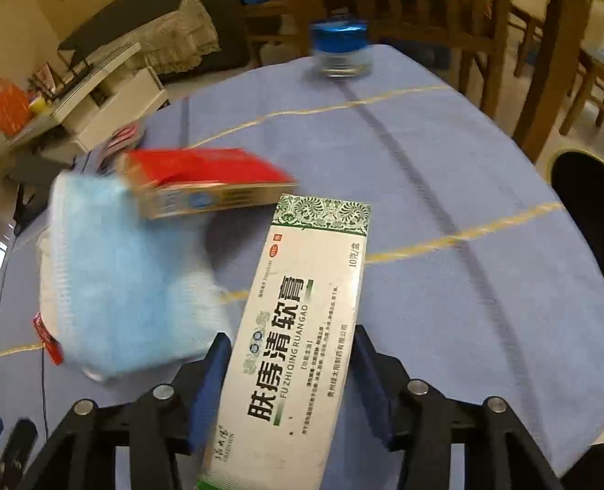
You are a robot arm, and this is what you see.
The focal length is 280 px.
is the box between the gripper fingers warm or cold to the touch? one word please unknown
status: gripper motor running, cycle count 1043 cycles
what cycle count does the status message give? the cycle count is 1043 cycles.
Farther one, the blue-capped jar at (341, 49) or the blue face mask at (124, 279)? The blue-capped jar
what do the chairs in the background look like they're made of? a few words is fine brown wood, it seems
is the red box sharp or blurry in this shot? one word blurry
